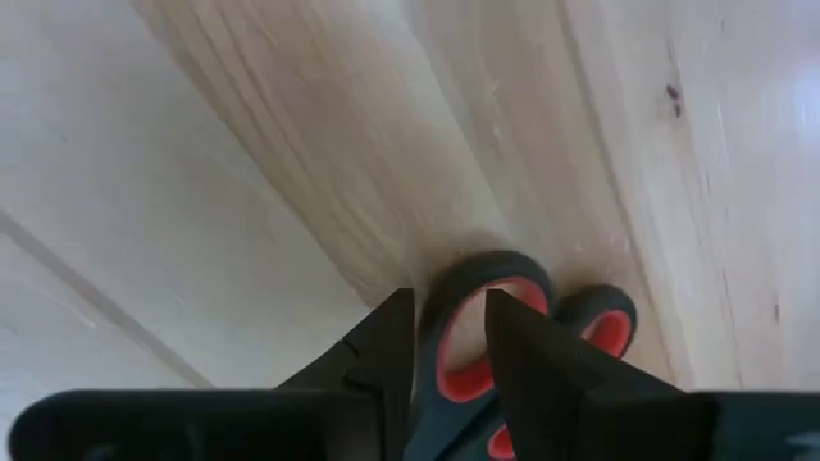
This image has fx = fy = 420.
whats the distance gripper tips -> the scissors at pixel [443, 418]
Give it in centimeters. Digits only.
4.1
